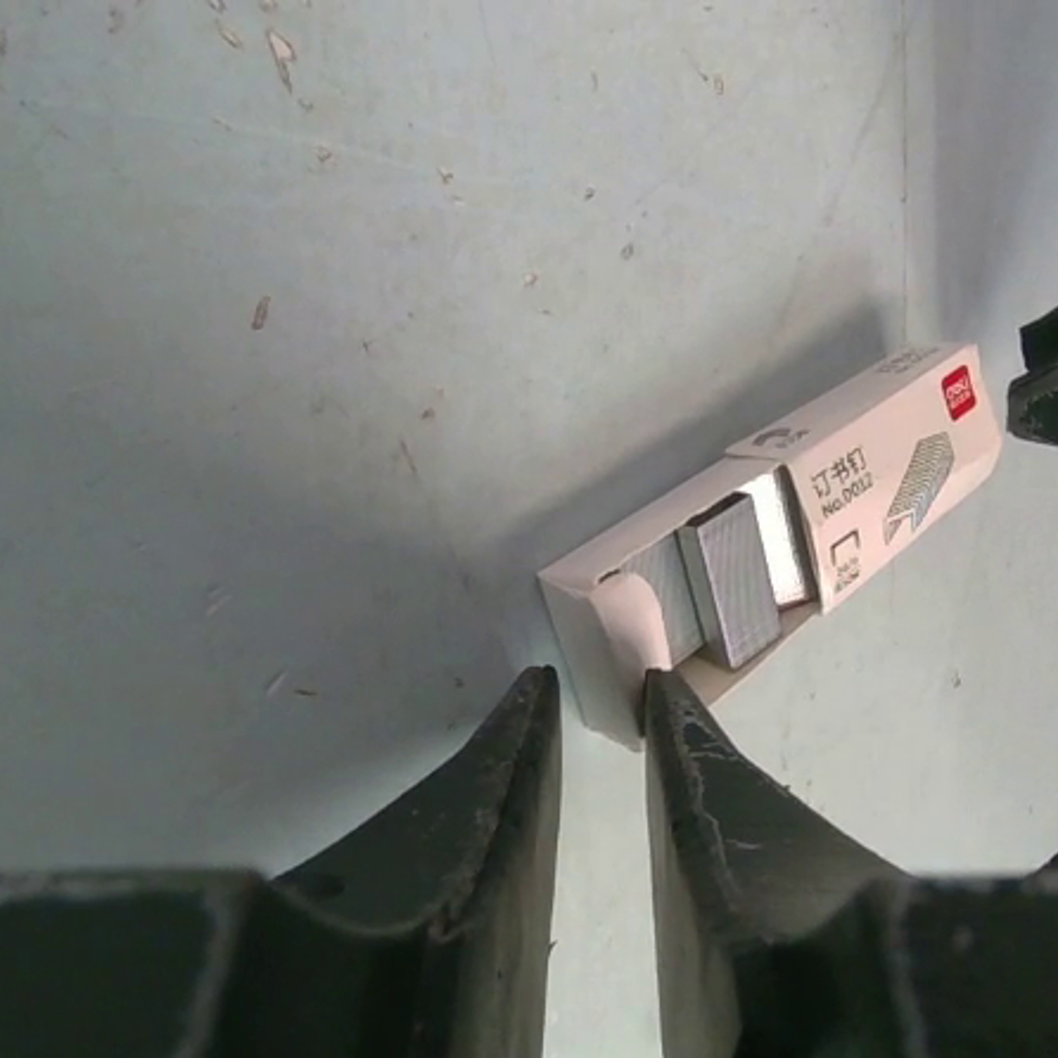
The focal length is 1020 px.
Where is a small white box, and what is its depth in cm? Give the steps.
Pixel: (874, 461)
Edge pixels: (727, 453), (829, 610)
Size in pixels = √((829 − 727)² + (610 − 453)²) = 187 px
Real size ≈ 3.1 cm
Depth = focal length × real size ÷ size in pixels = 1020 × 3.1 ÷ 187 = 16.9 cm
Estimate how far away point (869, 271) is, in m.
0.196
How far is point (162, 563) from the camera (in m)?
0.115
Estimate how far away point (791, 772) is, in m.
0.202
